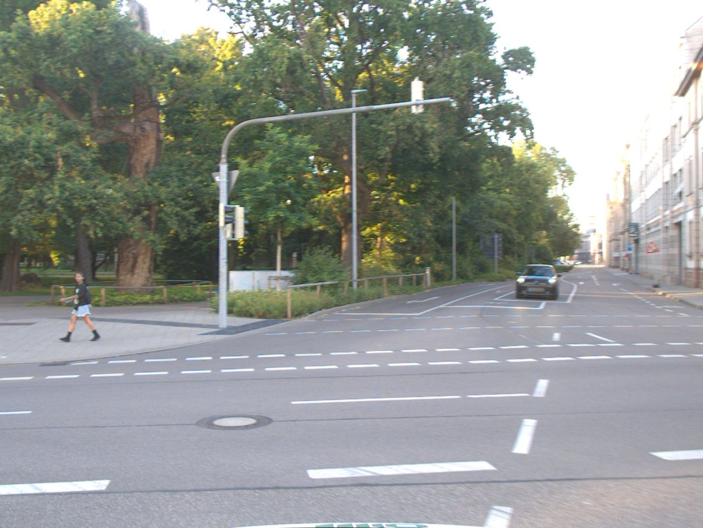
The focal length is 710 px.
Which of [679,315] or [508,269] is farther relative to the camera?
[508,269]

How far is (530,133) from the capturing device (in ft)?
119

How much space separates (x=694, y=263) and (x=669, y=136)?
14.4 metres

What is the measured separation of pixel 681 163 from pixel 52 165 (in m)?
40.6

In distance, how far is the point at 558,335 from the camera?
16.3 m

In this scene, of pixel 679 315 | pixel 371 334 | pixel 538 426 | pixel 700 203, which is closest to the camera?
pixel 538 426

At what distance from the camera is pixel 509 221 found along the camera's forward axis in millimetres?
64071

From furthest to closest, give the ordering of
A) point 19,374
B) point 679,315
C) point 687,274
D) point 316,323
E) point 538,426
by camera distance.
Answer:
point 687,274, point 679,315, point 316,323, point 19,374, point 538,426

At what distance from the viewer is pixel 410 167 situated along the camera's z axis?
3711cm

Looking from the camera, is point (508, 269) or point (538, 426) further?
point (508, 269)

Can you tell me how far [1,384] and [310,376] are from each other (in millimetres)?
4810

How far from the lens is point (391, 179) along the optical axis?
39563 millimetres

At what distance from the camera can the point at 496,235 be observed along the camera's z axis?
61526 mm

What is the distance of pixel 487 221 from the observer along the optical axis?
5648 centimetres

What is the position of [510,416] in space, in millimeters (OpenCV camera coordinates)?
(1699, 1554, 7639)

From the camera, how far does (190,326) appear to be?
65.0ft

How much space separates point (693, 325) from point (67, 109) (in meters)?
25.7

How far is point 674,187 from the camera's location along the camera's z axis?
5362 centimetres

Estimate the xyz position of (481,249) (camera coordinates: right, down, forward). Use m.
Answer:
(11.31, -1.20, 61.91)

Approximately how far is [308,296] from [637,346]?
1139cm

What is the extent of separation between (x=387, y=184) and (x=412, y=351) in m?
25.6

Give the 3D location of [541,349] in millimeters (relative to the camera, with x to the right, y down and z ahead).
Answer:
(3678, 1572, 13846)
